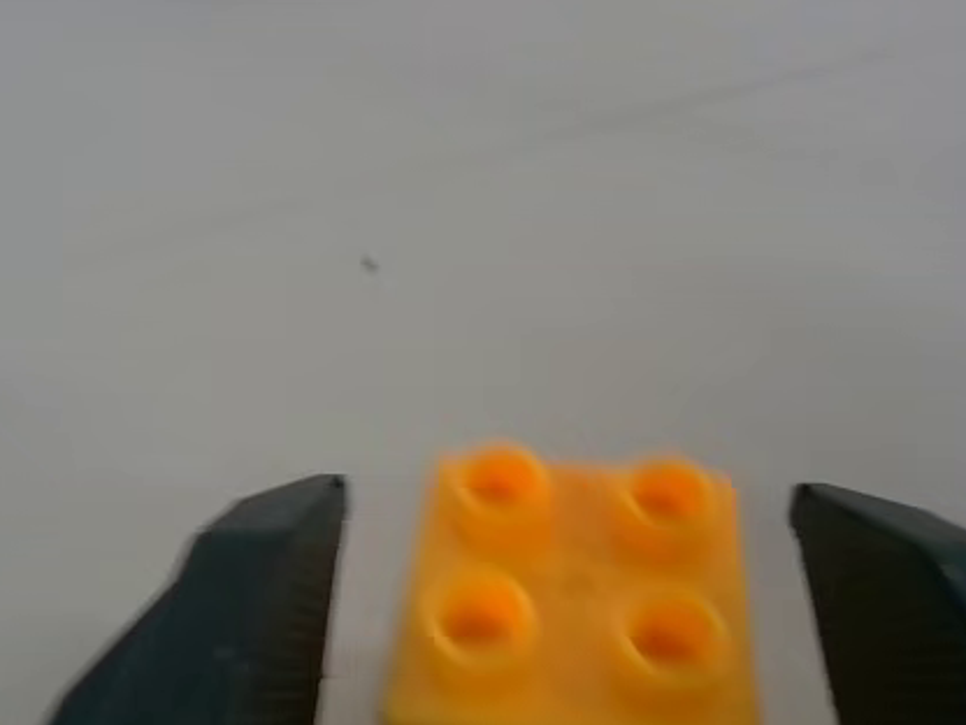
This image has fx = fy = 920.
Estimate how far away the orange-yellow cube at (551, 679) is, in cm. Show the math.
Actual size ≈ 3.3 cm
Opposite edges: (394, 666), (755, 697)
Size in pixels = √((755 - 394)² + (697 - 666)²) = 362 px
Depth = focal length × actual size / size in pixels = 920 × 3.3 / 362 = 8.4 cm
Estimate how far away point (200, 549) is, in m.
0.077
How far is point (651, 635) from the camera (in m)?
0.085
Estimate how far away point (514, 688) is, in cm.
8.3
